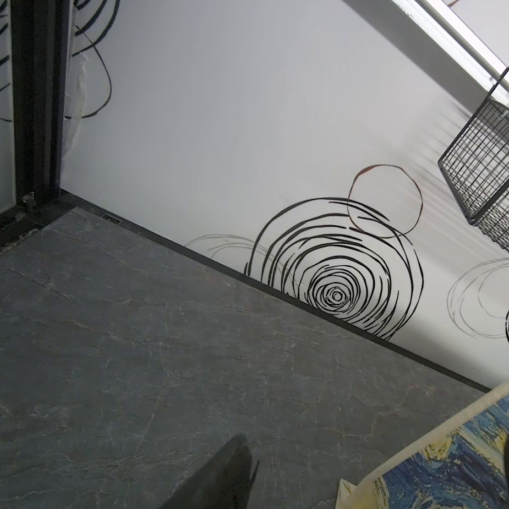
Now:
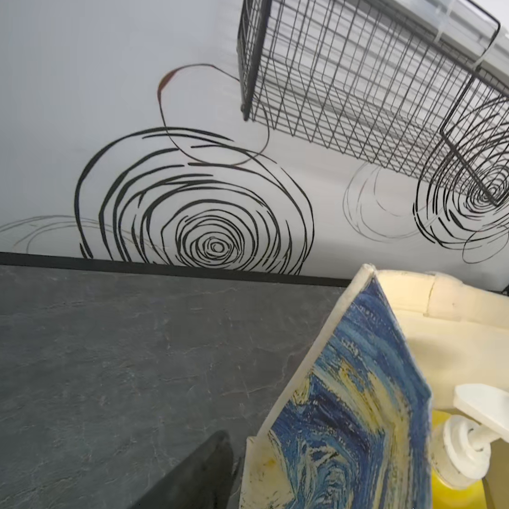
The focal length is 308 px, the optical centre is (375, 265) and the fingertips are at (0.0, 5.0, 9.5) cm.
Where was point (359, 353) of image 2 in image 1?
out of view
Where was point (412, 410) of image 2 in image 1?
out of view
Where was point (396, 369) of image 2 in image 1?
out of view
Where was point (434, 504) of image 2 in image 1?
out of view
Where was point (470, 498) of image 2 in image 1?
out of view
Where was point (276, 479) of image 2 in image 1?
out of view
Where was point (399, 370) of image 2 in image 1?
out of view
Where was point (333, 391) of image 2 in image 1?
[485, 455]
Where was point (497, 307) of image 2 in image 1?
out of view
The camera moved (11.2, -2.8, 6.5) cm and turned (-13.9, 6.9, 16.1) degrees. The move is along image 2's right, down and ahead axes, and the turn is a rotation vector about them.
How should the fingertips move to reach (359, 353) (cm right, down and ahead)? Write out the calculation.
Match in image 1: out of view, so can't triangulate
Depth ≈ 18.6 cm
Right of the camera ≈ -1.0 cm
Down from the camera ≈ 5.0 cm
From the fingertips = (right, down, depth) − fingertips = (-1.0, 5.0, 18.6) − (0.0, 5.0, 9.5) = (-1.0, 0.0, 9.1) cm
Would the fingertips close on that exact spot? no
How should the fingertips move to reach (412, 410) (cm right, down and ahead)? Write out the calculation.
Match in image 1: out of view, so can't triangulate
Depth ≈ 14.6 cm
Right of the camera ≈ 1.7 cm
Down from the camera ≈ 6.4 cm
From the fingertips = (right, down, depth) − fingertips = (1.7, 6.4, 14.6) − (0.0, 5.0, 9.5) = (1.7, 1.4, 5.1) cm
Would the fingertips close on that exact spot? no
